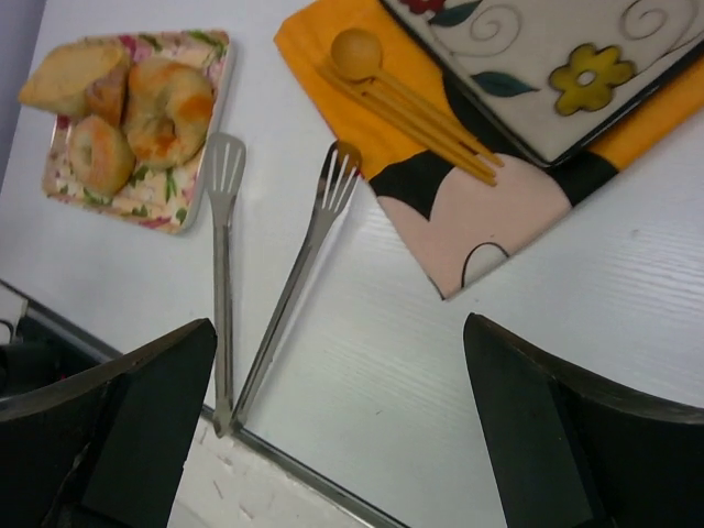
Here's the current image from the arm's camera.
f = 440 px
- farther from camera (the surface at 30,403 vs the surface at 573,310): The surface at 573,310.
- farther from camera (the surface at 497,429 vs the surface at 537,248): The surface at 537,248.
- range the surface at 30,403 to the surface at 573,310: 27.6cm.
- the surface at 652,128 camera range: 24.8cm.
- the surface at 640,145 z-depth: 25.1cm.
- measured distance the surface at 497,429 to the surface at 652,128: 22.6cm.
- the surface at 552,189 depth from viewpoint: 27.6cm.
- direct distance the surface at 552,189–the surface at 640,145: 5.2cm.
